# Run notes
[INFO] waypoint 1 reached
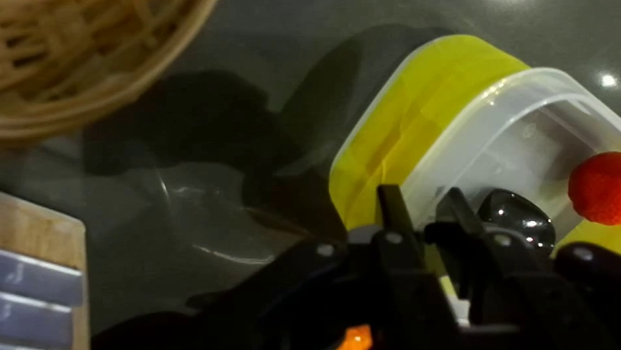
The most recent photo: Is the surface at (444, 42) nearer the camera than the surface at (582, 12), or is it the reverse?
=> surface at (444, 42)
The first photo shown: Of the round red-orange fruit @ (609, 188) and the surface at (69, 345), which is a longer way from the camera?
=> round red-orange fruit @ (609, 188)
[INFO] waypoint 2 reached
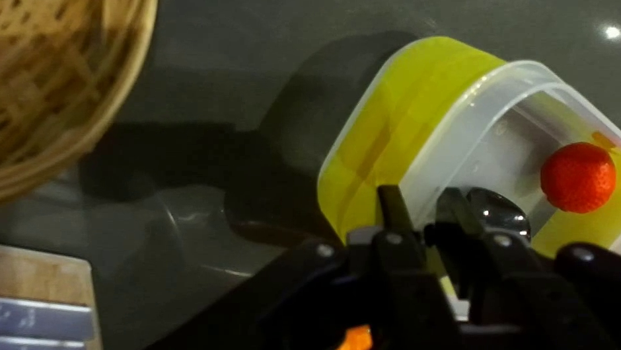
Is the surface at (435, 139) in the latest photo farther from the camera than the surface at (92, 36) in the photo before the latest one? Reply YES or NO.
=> YES.
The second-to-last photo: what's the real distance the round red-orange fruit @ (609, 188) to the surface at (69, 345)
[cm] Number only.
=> 22.6
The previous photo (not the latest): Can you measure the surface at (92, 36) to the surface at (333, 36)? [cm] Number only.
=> 10.7
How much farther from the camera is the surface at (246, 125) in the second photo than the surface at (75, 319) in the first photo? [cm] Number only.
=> 5.4
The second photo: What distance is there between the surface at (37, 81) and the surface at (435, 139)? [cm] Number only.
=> 11.6
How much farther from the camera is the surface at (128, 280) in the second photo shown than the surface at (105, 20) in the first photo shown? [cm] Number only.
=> 13.4
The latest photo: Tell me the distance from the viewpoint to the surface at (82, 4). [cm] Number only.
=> 11.5
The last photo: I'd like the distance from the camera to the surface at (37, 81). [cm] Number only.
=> 12.0
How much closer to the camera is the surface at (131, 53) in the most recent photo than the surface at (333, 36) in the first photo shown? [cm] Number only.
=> 8.2
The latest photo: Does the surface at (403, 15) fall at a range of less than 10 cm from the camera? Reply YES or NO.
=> NO.
